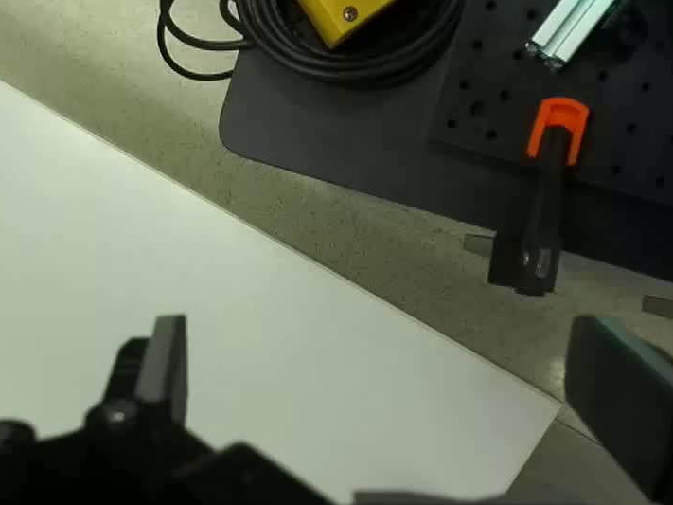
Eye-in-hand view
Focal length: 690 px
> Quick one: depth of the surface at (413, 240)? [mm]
It's roughly 1366 mm from the lens.
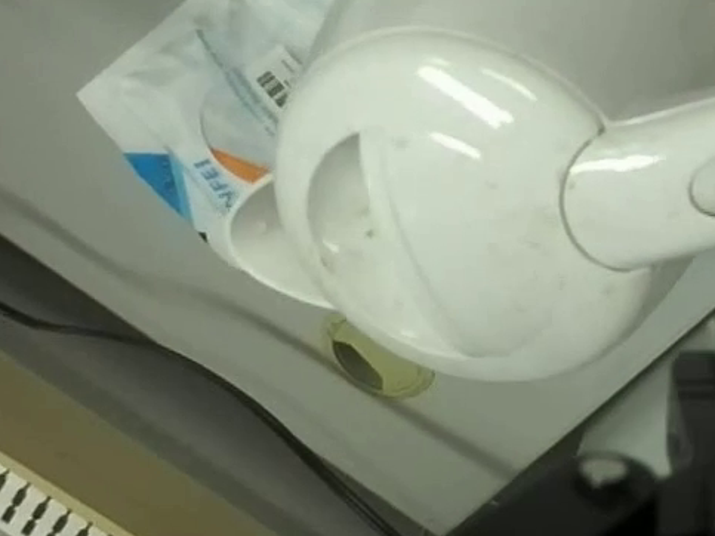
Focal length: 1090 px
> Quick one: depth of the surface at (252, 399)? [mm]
It's roughly 734 mm from the lens.
